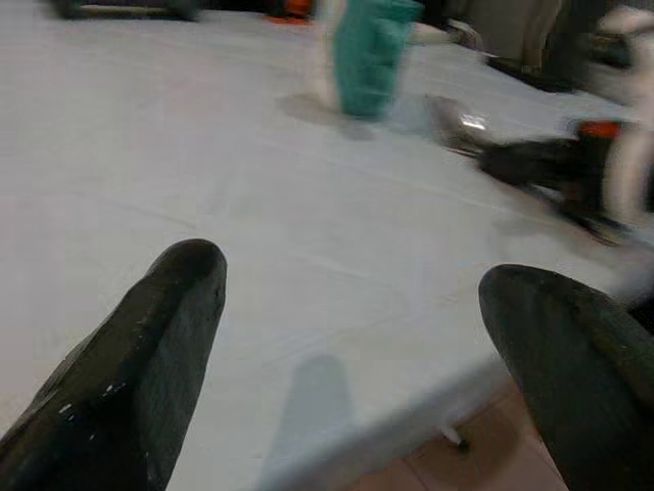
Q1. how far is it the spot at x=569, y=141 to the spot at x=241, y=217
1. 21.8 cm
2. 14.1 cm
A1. 1

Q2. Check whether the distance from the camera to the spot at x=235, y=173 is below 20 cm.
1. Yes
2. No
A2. 2

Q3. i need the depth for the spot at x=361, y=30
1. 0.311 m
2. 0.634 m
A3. 1

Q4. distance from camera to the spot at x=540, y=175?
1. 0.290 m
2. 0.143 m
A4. 1

